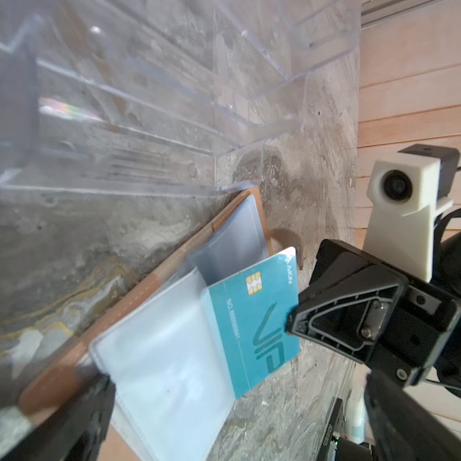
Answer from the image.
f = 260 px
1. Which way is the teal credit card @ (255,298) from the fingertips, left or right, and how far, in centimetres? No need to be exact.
Right: 1 centimetre.
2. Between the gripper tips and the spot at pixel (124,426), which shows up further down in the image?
In the image, the spot at pixel (124,426) appears further down.
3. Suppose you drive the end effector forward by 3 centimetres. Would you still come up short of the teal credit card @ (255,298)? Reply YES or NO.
YES.
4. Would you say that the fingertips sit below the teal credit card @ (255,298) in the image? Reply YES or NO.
YES.
